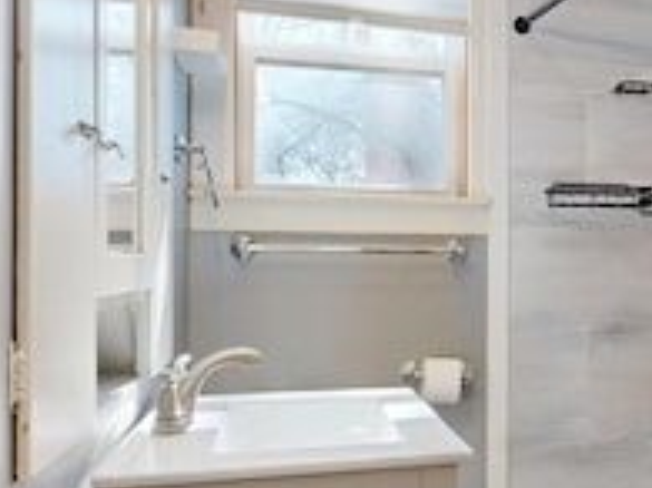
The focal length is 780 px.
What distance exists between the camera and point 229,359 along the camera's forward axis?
1727mm

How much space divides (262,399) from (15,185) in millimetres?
1117

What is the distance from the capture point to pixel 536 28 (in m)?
2.59

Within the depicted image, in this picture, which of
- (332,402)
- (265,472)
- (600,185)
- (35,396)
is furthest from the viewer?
(600,185)

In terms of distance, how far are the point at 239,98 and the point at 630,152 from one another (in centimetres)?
132

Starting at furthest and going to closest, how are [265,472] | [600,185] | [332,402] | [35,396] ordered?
[600,185]
[332,402]
[265,472]
[35,396]

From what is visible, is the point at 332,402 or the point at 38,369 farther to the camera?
the point at 332,402

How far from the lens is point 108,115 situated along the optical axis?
1533 mm

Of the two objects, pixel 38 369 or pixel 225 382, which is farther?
pixel 225 382

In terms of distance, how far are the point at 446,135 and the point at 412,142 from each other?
0.39ft

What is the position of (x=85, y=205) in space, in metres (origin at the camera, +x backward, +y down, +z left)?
(-1.37, -0.06, 0.34)

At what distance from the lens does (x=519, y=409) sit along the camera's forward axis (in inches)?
101

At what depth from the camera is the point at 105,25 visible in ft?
4.85

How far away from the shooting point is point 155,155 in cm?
201

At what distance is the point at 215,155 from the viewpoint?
103 inches

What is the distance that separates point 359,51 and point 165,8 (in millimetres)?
761

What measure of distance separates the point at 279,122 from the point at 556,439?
1.41 metres

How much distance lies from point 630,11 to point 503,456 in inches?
63.5

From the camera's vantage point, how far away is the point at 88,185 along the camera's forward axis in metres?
1.38

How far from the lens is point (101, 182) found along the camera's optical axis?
4.84ft

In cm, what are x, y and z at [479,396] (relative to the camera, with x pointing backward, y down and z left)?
(-259, 51, -54)

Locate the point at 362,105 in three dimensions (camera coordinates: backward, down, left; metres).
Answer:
(-2.71, -0.47, -0.16)

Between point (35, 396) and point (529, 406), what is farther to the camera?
point (529, 406)
